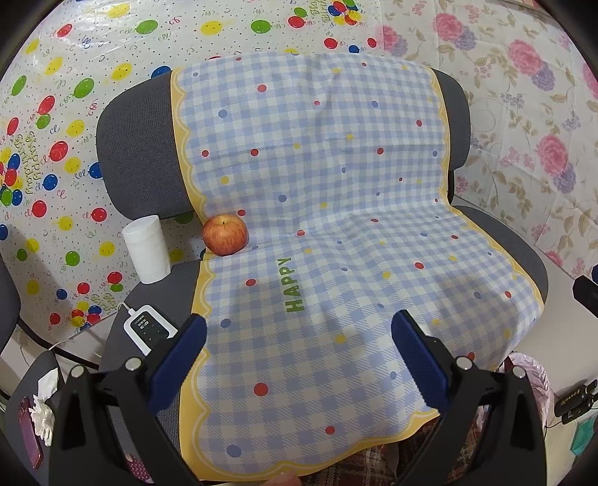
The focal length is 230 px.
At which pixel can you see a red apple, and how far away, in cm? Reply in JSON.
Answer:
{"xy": [225, 234], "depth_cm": 37.9}

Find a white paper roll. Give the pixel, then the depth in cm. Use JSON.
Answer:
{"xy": [148, 248], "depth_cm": 32.7}

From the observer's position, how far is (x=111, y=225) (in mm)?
418

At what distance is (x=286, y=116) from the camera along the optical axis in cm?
33.1

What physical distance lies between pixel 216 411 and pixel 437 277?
1.137ft

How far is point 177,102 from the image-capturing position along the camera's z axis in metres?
0.290

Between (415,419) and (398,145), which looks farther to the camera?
(398,145)

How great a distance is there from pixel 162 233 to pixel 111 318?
1.526 ft

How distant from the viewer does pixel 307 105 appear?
0.330m

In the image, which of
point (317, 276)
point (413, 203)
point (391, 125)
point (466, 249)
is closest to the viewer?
point (317, 276)

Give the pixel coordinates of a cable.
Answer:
[126,306]

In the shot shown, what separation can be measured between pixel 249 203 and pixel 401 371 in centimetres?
36.0

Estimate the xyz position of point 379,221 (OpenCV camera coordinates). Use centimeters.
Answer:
(16.1, -6.2, 43.9)

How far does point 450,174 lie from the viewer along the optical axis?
0.485 meters

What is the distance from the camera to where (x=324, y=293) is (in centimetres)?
30.2

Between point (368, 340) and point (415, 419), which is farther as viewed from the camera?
point (368, 340)

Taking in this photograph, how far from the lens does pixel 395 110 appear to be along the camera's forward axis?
0.377m

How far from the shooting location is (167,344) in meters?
0.075

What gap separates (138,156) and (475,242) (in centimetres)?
65.8

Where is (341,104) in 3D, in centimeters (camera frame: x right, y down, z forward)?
(7.7, -26.9, 35.2)

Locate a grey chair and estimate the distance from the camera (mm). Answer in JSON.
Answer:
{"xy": [138, 149], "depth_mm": 298}
